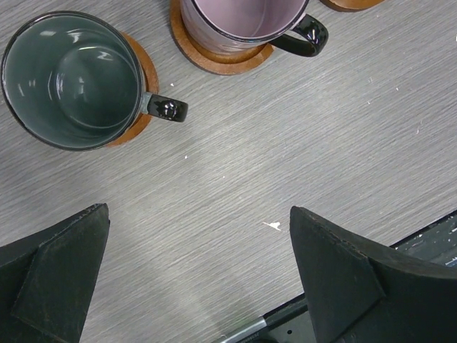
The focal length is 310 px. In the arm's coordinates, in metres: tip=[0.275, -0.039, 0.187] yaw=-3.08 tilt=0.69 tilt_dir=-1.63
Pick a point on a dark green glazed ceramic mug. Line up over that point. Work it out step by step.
Dark green glazed ceramic mug: at (72, 80)
Spot straight below the gripper: (182, 159)
Offset right in the image ≈ -0.099 m
Offset up in the image ≈ 0.076 m
Image right, in the arm's axes = (cos(yaw), sin(yaw)) = (cos(-3.08), sin(-3.08)) = (-0.998, -0.062)
Image up, in the arm's axes = (-sin(yaw), cos(yaw)) = (0.062, -0.998)
Move = offset right * image right + offset up * image up = -0.099 * (-0.998, -0.062) + 0.076 * (0.062, -0.998) = (0.104, -0.070) m
Target = tip + move = (0.275, -0.039) + (0.104, -0.070) = (0.379, -0.109) m
Length of the move = sqrt(0.104^2 + (-0.070)^2) = 0.125 m
Lined up already (within 0.02 m)? 0.125 >= 0.02, so no
